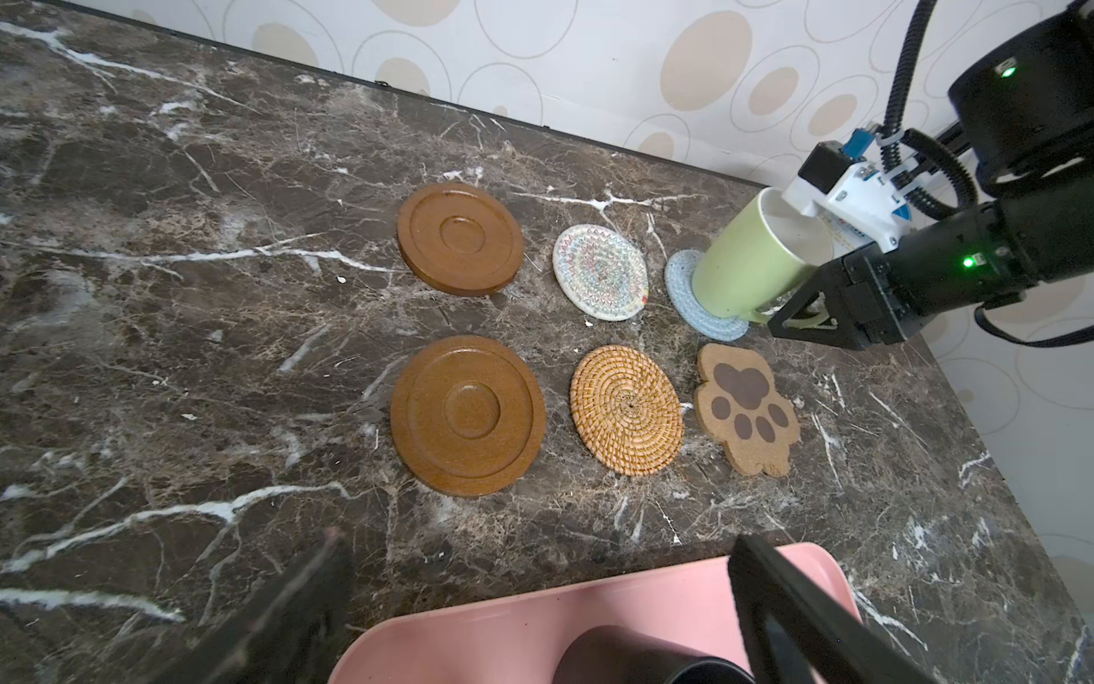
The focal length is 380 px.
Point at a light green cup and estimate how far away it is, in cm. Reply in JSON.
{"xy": [745, 267], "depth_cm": 34.5}
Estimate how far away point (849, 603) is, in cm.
30.7
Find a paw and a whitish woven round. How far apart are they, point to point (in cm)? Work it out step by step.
Paw: at (745, 408), depth ≈ 36.8 cm
Whitish woven round: at (600, 272), depth ≈ 37.7 cm
Gap in the image plane ≈ 18.5 cm
Depth gap = 37.7 - 36.8 = 0.9 cm
Straight-line distance = sqrt(gap in the image plane^2 + depth gap^2) = sqrt(18.5^2 + 0.9^2) = 18.5 cm
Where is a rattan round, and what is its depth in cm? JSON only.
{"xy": [625, 409], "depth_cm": 32.4}
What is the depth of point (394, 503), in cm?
24.3
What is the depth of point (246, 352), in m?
0.249
